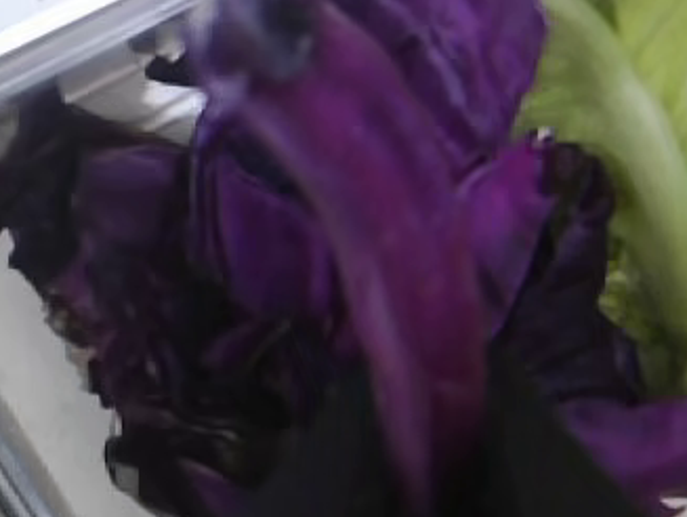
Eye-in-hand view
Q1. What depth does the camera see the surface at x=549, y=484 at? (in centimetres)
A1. Roughly 8.5 cm from the viewpoint.

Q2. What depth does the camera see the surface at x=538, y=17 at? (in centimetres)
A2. Roughly 16.4 cm from the viewpoint.

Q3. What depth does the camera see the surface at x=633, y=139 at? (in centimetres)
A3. Roughly 16.1 cm from the viewpoint.

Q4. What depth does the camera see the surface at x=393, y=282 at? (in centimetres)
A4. Roughly 10.0 cm from the viewpoint.

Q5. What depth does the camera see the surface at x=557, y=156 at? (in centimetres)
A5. Roughly 16.8 cm from the viewpoint.

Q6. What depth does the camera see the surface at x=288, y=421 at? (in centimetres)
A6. Roughly 18.4 cm from the viewpoint.

